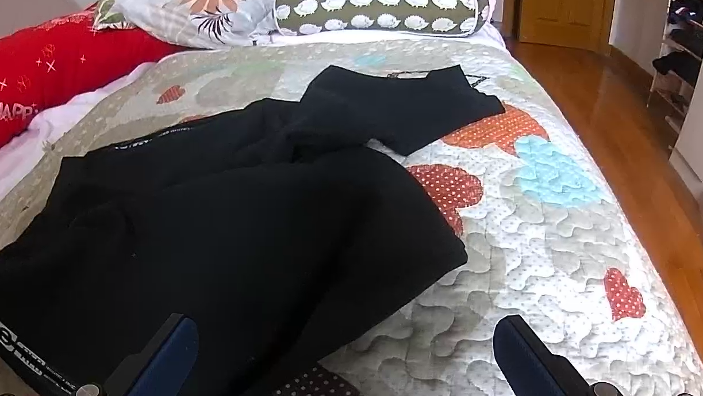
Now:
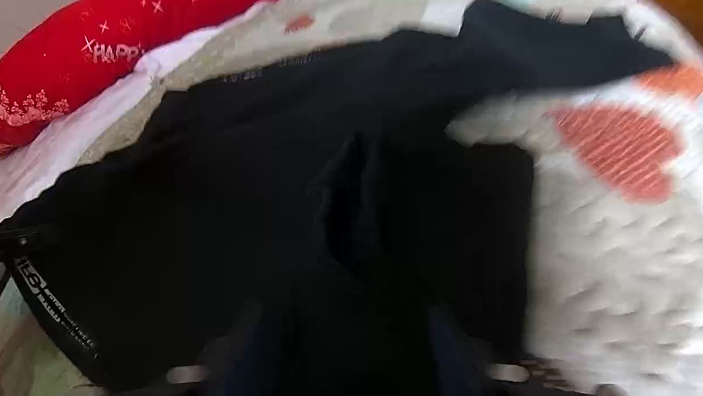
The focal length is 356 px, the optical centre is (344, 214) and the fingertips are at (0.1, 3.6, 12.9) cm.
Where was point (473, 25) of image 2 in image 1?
[320, 92]
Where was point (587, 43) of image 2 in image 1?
[425, 96]
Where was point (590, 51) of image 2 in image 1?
[427, 103]
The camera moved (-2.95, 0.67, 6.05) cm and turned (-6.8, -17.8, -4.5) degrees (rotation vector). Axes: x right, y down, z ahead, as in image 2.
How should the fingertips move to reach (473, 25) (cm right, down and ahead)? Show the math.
Match in image 1: (320, 92)
Lens distortion: too large to triangulate
Estimated depth ≈ 24.9 cm
Right of the camera ≈ 10.6 cm
Down from the camera ≈ -15.6 cm
Offset = (right, down, depth) − fingertips = (10.6, -15.6, 24.9) − (0.1, 3.6, 12.9) = (10.5, -19.2, 12.0) cm
Is that point where the fingertips would close? no
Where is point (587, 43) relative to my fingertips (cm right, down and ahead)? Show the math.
Match in image 1: (425, 96)
Lens distortion: too large to triangulate
Estimated depth ≈ 20.3 cm
Right of the camera ≈ 18.8 cm
Down from the camera ≈ -13.2 cm
Offset = (right, down, depth) − fingertips = (18.8, -13.2, 20.3) − (0.1, 3.6, 12.9) = (18.7, -16.8, 7.4) cm
Is that point where the fingertips would close? no
